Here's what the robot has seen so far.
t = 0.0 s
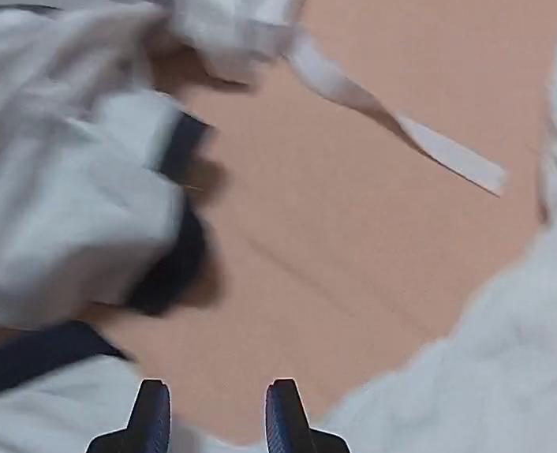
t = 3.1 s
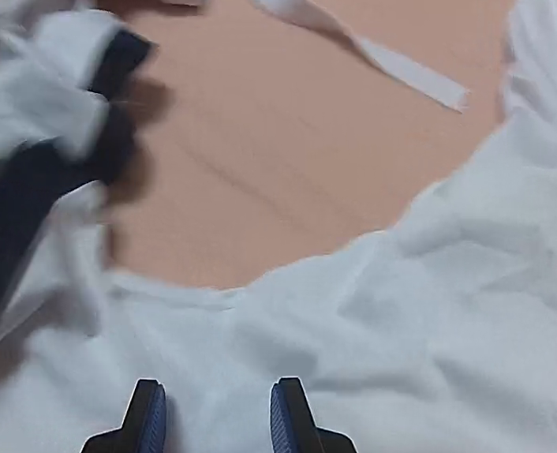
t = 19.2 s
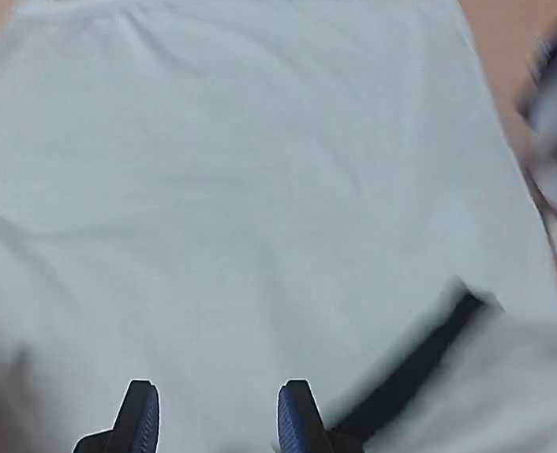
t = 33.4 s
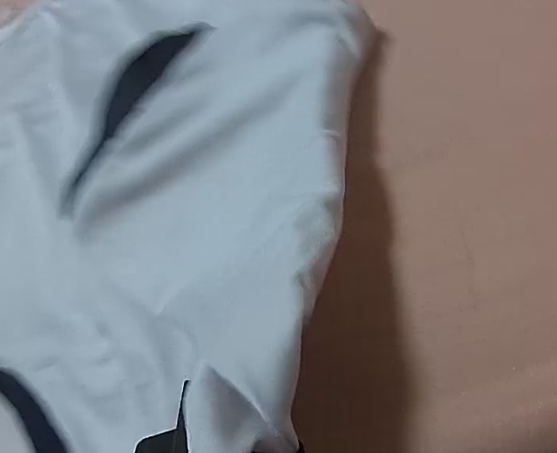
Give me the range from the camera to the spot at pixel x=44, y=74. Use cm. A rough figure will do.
33 centimeters
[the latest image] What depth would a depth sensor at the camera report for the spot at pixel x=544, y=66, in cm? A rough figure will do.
14 centimeters
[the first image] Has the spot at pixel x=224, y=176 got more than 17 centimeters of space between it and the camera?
yes
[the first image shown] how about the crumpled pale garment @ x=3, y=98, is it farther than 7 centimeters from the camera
yes
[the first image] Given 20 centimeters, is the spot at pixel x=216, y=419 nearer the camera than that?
yes
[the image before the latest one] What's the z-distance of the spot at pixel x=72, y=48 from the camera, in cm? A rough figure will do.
37 centimeters
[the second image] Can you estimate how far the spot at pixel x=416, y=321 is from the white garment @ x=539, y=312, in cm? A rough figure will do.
4 centimeters
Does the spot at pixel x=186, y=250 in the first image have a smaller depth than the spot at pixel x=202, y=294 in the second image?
no
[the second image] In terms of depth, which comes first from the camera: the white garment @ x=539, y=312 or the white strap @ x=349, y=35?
the white garment
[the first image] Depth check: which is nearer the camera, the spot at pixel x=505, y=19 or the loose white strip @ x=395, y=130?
the loose white strip @ x=395, y=130
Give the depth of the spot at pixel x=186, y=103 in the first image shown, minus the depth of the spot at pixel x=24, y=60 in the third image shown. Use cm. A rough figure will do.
-12 centimeters
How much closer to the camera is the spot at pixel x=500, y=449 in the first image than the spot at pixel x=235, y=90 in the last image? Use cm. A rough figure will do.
5 centimeters
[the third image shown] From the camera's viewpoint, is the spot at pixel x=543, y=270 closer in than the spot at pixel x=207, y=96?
yes
